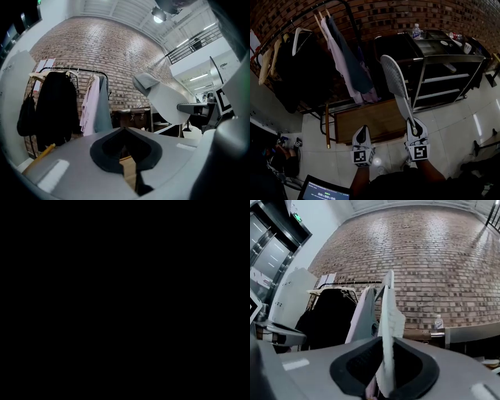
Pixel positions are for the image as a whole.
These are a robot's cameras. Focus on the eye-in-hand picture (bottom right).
### Find the depth of the spot at (458, 324).
a) 604 mm
b) 311 mm
c) 2267 mm
d) 1170 mm
a

### From the camera, how far is the spot at (342, 290)?
a) 363 mm
b) 166 mm
c) 794 mm
c

### Which is closer to where the photo was taken from, the spot at (412, 336) or the spot at (431, 253)?
a) the spot at (431, 253)
b) the spot at (412, 336)
b

### Tell me if the spot at (410, 254) is nearer to the camera than 700 mm.
a) Yes
b) No
b

